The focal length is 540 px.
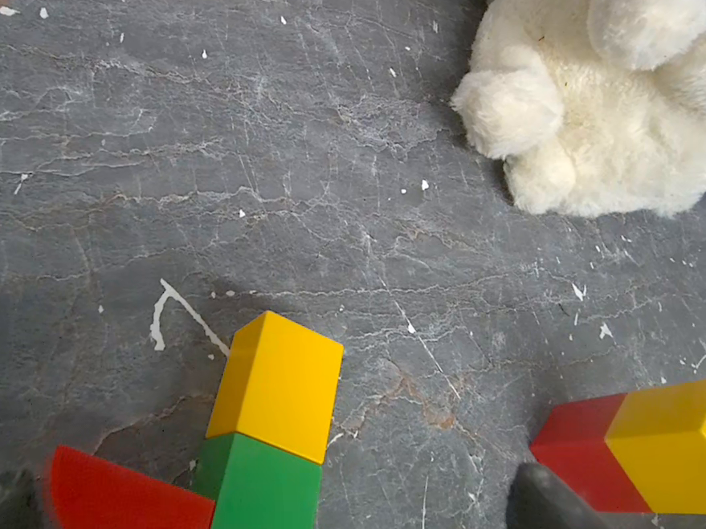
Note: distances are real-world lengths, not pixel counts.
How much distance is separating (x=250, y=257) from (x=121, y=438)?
82 millimetres

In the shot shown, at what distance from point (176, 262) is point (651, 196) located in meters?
0.263

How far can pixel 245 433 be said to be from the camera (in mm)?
170

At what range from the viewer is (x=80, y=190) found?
0.193 meters

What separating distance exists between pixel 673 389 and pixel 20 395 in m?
0.247

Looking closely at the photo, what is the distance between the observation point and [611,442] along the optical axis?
245 mm

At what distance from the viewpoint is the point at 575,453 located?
26.1 centimetres

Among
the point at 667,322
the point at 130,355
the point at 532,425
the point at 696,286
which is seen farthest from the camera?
the point at 696,286

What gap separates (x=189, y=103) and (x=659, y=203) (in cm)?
26.8

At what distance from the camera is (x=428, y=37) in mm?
347

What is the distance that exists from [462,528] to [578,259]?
0.174 metres

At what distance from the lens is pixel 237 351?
0.643ft

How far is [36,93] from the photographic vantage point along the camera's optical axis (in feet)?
0.636

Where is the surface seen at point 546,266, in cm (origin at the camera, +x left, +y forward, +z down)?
(-10.7, 33.0, -0.1)

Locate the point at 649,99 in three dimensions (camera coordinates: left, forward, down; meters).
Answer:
(-0.149, 0.296, -0.081)

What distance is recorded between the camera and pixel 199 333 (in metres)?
0.203

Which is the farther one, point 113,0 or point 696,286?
point 696,286

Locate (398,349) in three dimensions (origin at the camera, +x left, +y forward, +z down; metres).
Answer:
(-0.018, 0.253, 0.034)

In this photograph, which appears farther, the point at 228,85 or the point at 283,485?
the point at 228,85

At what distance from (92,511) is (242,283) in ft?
0.322

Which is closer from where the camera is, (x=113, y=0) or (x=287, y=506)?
(x=287, y=506)

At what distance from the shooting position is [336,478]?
21.7 centimetres

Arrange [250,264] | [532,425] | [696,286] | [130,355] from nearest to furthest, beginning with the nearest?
1. [130,355]
2. [250,264]
3. [532,425]
4. [696,286]
